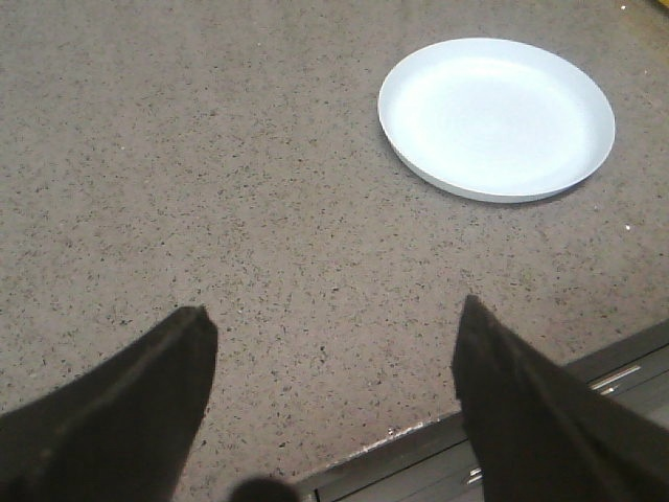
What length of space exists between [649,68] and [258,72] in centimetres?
35.6

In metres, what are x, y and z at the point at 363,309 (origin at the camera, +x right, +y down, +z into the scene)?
(0.018, 0.052, 0.330)

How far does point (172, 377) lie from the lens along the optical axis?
96mm

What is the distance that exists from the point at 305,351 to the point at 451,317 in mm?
94

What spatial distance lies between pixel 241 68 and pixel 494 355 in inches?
17.06

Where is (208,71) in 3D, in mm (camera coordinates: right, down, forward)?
(-117, -144, 475)

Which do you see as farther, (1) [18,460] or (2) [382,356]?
(2) [382,356]

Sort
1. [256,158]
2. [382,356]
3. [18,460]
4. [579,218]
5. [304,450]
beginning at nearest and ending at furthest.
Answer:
[18,460]
[304,450]
[382,356]
[579,218]
[256,158]

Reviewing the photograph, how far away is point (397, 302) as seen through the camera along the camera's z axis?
0.33m

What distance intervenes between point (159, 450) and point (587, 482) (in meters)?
0.07

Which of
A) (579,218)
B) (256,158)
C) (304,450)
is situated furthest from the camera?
(256,158)

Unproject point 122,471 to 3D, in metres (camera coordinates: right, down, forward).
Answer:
(-0.033, 0.037, 0.080)

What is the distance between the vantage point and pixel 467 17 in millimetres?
522

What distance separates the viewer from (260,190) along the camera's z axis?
1.279 feet

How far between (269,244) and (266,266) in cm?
1.8

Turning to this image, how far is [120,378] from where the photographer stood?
0.08 m

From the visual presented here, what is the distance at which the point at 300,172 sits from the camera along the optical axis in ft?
1.31

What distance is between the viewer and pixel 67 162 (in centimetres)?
40.9

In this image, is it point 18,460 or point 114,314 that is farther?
point 114,314

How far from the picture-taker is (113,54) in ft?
1.61

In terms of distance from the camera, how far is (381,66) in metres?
0.48
